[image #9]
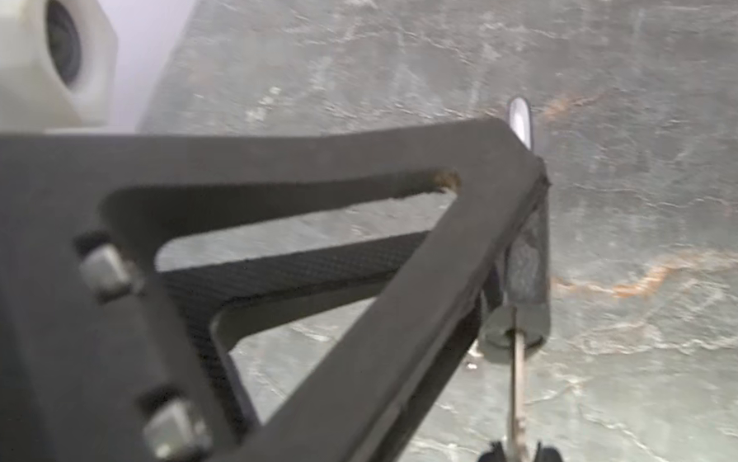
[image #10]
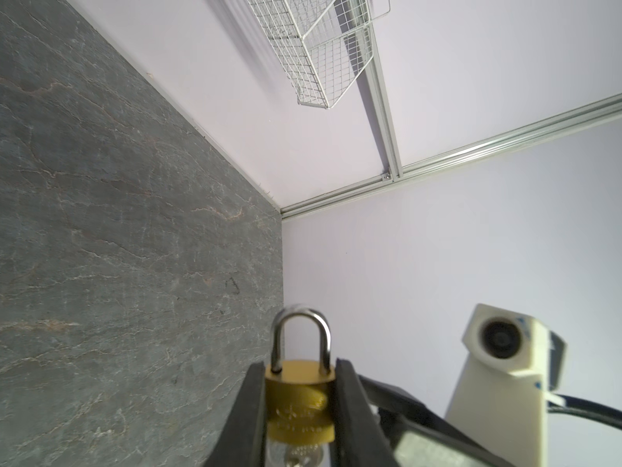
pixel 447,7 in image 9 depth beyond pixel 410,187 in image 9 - 29.7 centimeters
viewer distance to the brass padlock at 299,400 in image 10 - 7.6 centimeters
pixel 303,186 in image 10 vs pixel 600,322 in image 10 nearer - pixel 600,322 in image 10
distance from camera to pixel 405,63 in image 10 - 52.4 centimeters
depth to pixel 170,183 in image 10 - 46.2 centimeters
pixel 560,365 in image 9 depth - 29.2 centimeters
